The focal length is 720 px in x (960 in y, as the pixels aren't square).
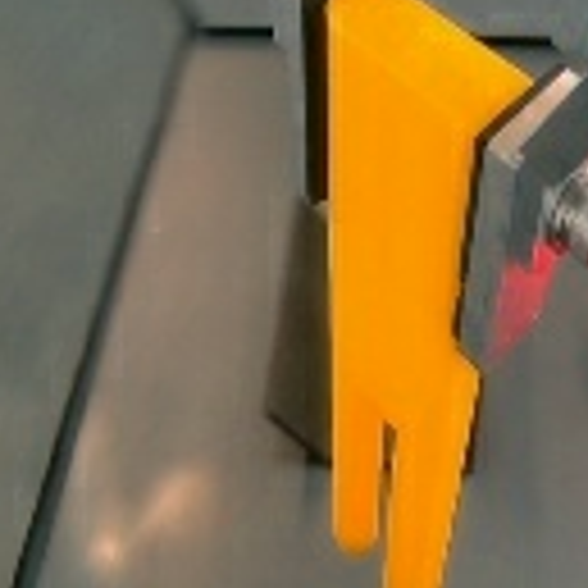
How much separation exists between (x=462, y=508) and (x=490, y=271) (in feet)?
0.836

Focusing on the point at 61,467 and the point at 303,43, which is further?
the point at 61,467

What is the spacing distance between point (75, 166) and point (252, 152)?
0.387 feet

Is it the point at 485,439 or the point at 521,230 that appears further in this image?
the point at 485,439

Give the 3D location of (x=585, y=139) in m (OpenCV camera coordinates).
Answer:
(0.043, -0.017, 0.102)

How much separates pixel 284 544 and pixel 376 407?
0.638ft

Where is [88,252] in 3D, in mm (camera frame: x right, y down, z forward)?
(-124, -18, 454)

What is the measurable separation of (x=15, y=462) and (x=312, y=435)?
15.3 cm

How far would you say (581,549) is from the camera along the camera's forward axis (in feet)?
1.094

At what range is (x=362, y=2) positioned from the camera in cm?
12.8

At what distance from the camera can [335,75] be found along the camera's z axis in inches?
5.24

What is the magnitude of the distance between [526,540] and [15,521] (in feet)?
0.842

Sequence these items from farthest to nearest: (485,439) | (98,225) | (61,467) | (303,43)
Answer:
1. (98,225)
2. (61,467)
3. (485,439)
4. (303,43)

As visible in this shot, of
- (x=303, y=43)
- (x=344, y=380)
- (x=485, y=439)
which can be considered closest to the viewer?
(x=303, y=43)

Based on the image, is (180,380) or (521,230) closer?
(521,230)

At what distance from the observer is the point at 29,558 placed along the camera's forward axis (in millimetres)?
372

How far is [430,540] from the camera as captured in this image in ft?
0.627

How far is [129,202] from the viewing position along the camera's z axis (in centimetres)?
49.4

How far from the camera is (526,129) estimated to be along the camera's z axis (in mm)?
103

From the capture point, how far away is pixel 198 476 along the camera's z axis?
1.262 ft

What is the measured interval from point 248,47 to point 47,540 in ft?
1.077

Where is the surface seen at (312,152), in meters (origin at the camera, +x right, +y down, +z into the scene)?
(0.004, -0.021, 0.147)

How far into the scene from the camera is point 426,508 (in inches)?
7.21
